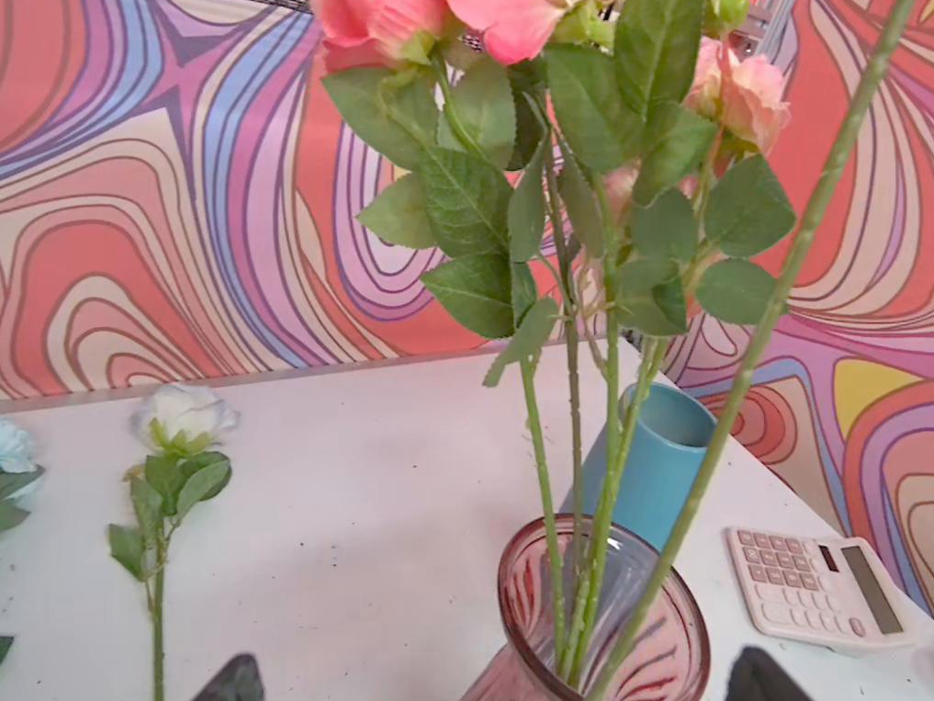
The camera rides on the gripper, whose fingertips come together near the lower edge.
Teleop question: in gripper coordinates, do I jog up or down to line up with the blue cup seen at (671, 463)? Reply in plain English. It's down in the gripper's frame.
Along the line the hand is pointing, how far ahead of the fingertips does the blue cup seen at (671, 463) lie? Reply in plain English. The blue cup seen at (671, 463): 25.5 centimetres.
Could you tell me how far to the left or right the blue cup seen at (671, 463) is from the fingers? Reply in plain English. My estimate is 11.7 centimetres right.
